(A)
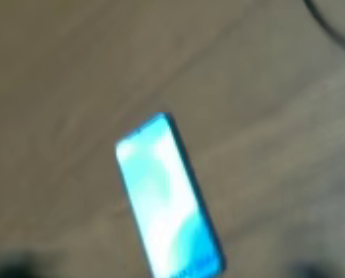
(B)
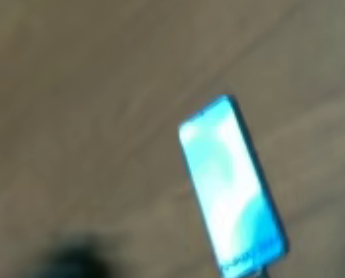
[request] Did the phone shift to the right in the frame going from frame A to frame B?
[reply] Yes
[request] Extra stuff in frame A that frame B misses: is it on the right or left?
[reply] Right
